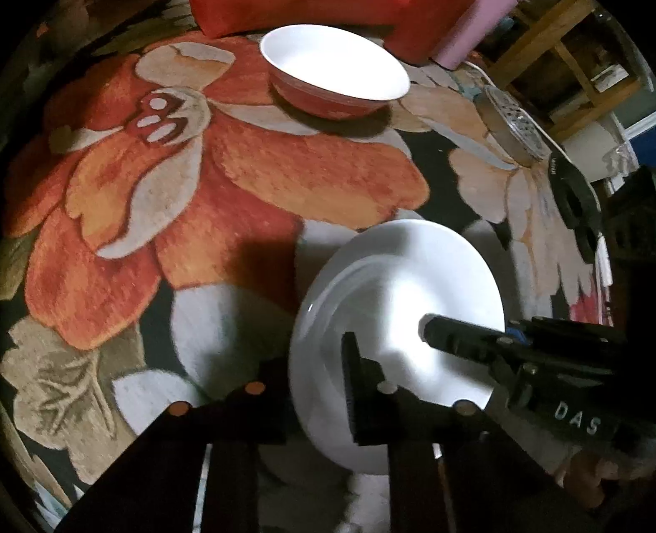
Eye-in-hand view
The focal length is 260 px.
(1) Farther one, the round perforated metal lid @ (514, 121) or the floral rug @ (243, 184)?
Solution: round perforated metal lid
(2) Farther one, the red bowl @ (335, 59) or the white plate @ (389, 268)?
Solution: red bowl
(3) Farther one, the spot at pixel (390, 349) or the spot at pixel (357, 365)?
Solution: spot at pixel (390, 349)
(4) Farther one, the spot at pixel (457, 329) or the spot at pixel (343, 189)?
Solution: spot at pixel (343, 189)
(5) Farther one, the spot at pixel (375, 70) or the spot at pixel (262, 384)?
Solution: spot at pixel (375, 70)
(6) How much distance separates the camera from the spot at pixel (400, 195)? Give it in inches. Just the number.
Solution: 7.0
